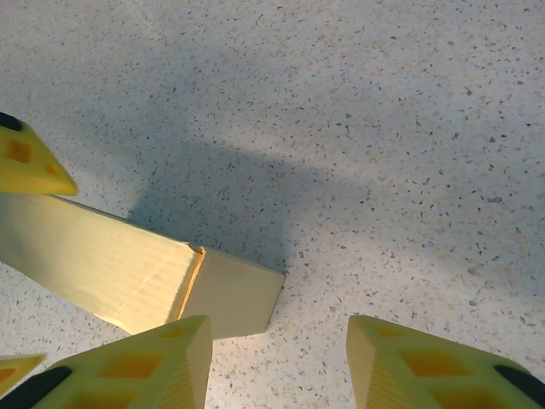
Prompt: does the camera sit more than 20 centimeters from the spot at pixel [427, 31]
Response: yes

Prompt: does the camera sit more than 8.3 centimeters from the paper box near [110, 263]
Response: yes

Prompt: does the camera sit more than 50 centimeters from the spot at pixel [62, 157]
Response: no

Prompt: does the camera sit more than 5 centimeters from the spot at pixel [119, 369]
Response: yes

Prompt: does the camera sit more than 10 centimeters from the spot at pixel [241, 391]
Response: yes

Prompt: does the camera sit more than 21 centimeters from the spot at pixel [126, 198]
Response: yes

